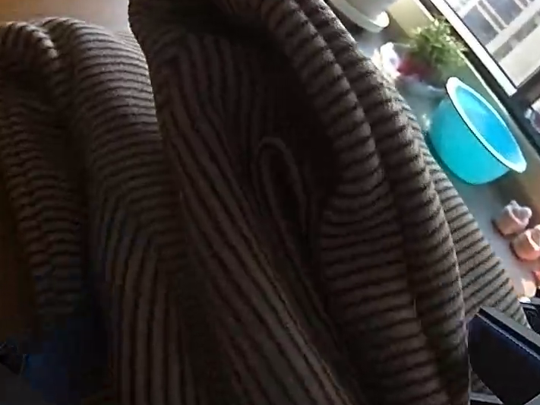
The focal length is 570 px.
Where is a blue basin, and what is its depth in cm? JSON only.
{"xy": [473, 141], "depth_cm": 167.0}
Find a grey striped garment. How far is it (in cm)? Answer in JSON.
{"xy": [219, 172], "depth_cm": 12.3}
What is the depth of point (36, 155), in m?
0.15
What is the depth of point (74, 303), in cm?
13.5
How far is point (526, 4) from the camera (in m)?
1.90
